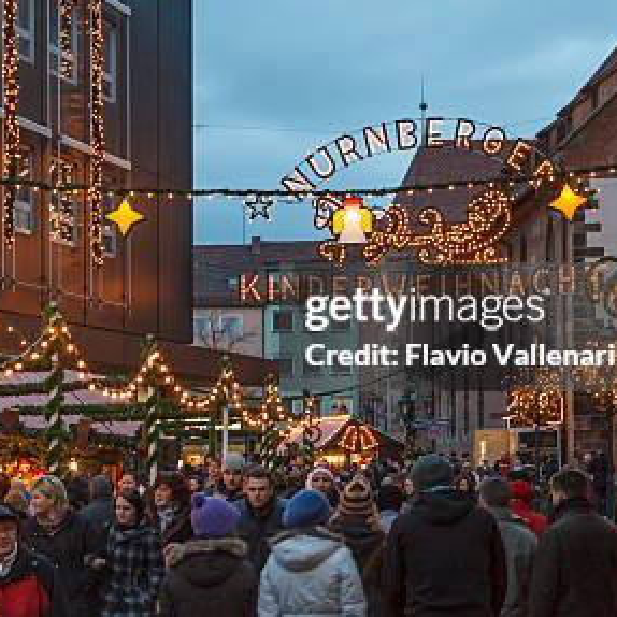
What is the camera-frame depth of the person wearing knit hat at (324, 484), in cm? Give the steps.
Edge pixels: (306, 476), (338, 500)
Physical size across the line of sight ≈ 29.5 cm
Size in pixels = √((338 - 306)² + (500 - 476)²) = 40 px
Focal length ≈ 2450 px
Depth = focal length · physical size / size in pixels = 2450 · 29.5 / 40 = 1806.9 cm
